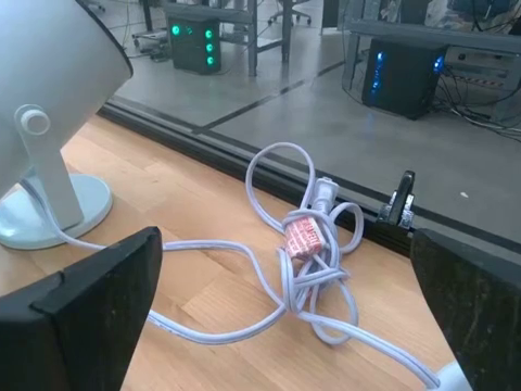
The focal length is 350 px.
The white lamp relative to the end effector axis, up/down, as seen from the wrist camera in centimeters? Jog 5.6 centimetres up.
How far in front of the end effector tip, along its axis, is the white lamp in centimeters? 15.8 centimetres in the pointing direction.
Tell me the sideways distance I'd have to cover to line up with the white lamp. Give it in centimeters. 16.5 centimetres left, more or less.
